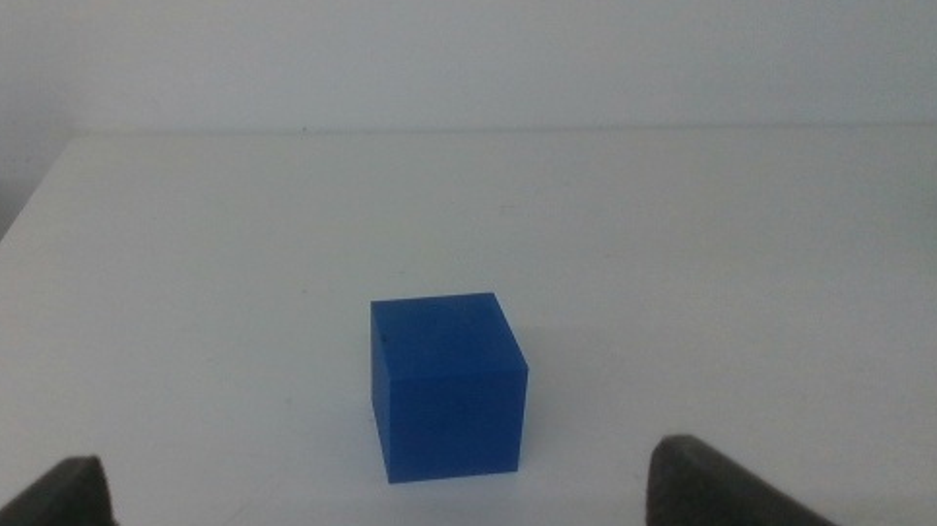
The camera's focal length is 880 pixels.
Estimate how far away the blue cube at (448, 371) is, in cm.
33.4
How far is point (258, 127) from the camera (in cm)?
63.9
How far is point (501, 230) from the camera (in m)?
0.514
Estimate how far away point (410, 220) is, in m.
0.526
